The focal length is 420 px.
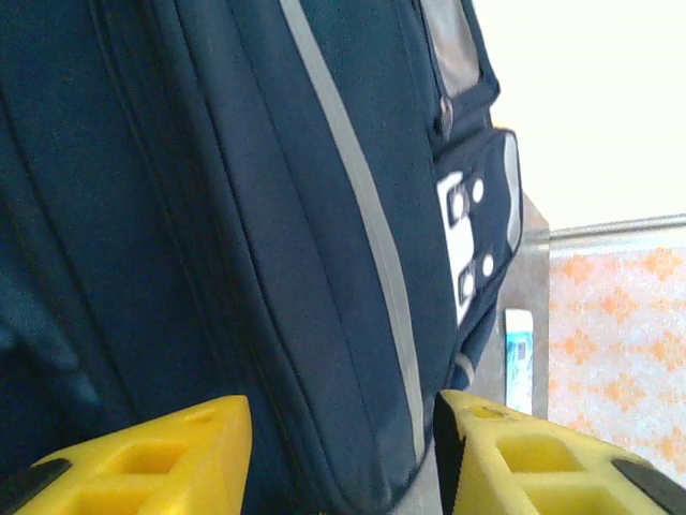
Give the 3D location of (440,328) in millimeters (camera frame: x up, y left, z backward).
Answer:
(-40, -58, -238)

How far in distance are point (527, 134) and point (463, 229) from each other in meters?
0.345

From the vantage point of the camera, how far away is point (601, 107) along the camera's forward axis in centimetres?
49.0

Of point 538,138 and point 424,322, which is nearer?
point 424,322

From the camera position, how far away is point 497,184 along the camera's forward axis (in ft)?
1.125

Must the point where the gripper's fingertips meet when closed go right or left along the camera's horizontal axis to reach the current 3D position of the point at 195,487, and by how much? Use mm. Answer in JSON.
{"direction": "left", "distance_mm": 23}

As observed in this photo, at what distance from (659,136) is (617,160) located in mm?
61

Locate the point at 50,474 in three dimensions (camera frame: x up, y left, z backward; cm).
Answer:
(-3.2, 4.2, -6.2)

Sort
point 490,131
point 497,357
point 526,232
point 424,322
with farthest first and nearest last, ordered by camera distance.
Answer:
point 526,232 → point 497,357 → point 490,131 → point 424,322

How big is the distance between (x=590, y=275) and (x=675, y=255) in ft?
0.415

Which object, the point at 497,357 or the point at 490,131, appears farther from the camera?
the point at 497,357

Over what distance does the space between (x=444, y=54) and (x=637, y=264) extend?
63.1 centimetres

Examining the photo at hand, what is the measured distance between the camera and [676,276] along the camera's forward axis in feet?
2.187

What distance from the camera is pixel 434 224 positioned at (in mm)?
230

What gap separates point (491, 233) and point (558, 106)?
0.269 meters

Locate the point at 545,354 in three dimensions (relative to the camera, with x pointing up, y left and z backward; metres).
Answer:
(-0.157, -0.340, -0.686)

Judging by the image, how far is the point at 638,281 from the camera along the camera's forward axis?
701 mm

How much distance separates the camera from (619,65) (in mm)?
433

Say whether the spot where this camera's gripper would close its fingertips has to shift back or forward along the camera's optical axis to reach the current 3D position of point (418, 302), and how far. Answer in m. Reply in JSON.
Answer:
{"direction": "forward", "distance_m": 0.121}

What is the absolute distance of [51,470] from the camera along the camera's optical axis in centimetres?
6.3

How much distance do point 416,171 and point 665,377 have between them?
661 mm

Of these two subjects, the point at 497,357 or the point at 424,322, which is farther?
the point at 497,357

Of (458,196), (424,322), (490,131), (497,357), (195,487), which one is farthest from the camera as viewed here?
(497,357)

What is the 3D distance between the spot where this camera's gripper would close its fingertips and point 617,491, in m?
0.053

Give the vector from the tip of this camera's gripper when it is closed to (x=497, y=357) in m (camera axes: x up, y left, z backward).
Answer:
(-0.092, -0.203, -0.441)

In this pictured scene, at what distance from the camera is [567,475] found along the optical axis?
58mm

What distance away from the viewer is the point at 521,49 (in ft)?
1.419
